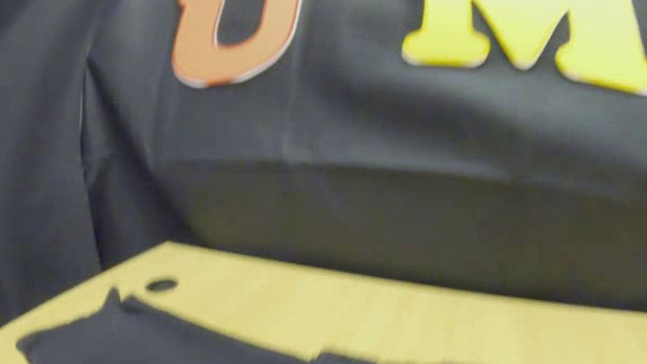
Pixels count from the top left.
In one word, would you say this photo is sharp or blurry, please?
Blurry
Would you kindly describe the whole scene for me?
A light wooden surface with a dark oval spot near its corner stands in front of a hanging black cloth. Part of an orange letter like a U and a yellow letter like an M show at the top of the cloth. A dark, irregular shape lies along the bottom of the view.
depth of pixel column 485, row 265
approx. 0.490 m
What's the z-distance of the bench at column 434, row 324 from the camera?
approx. 0.423 m
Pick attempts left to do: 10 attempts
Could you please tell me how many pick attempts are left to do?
10 attempts
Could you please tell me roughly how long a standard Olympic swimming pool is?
50 metres
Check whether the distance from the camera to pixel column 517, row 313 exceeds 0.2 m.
yep
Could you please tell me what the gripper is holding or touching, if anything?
Nothing can clearly be seen in the gripper's grasp.
